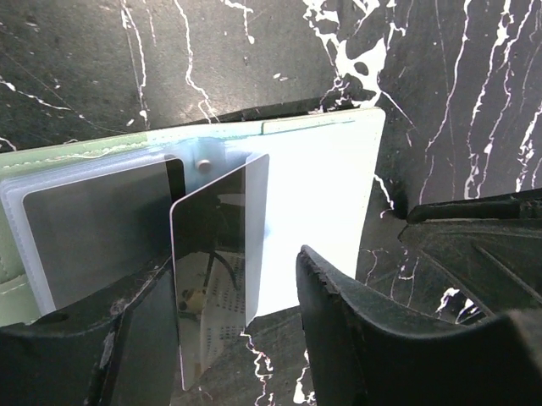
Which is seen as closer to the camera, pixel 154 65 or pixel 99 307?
pixel 99 307

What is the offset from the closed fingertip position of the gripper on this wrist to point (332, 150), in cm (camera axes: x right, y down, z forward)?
(4.0, -4.2, 1.6)

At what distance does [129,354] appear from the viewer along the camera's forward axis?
0.242ft

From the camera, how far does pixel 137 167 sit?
12.6 centimetres

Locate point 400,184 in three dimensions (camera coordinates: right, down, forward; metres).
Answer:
(0.073, -0.010, 0.213)

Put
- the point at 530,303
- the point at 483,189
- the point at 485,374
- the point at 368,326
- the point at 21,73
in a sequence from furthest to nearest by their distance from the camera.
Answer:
the point at 483,189
the point at 530,303
the point at 21,73
the point at 368,326
the point at 485,374

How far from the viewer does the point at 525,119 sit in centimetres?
24.7

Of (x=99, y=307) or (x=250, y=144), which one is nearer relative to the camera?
(x=99, y=307)

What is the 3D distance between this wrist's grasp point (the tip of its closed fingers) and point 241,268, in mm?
10

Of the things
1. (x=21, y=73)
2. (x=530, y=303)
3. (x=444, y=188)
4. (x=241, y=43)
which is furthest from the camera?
(x=444, y=188)

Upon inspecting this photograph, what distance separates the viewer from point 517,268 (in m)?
0.179

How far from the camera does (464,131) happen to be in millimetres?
220

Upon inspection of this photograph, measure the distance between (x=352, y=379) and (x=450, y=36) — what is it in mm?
175

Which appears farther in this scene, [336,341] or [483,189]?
[483,189]

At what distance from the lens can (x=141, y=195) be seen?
131mm

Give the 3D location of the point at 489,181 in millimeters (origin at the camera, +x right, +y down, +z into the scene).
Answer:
(149, -15, 259)

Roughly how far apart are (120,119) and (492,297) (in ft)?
0.627

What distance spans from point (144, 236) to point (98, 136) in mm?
41

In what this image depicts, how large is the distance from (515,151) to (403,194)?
0.337 ft

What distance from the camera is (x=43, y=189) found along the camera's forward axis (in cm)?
11.4

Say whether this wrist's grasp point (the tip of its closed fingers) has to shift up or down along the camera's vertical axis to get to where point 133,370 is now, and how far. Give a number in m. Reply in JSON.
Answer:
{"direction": "down", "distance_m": 0.017}

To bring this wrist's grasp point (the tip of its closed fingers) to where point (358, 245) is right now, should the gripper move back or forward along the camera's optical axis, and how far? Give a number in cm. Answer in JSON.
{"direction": "forward", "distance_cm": 5.3}

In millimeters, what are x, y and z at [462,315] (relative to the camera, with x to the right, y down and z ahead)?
(171, 101, 337)

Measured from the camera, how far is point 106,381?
6.2cm

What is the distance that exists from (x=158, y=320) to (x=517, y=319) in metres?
0.086

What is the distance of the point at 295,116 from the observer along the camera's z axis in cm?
15.7

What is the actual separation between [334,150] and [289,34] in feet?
0.171
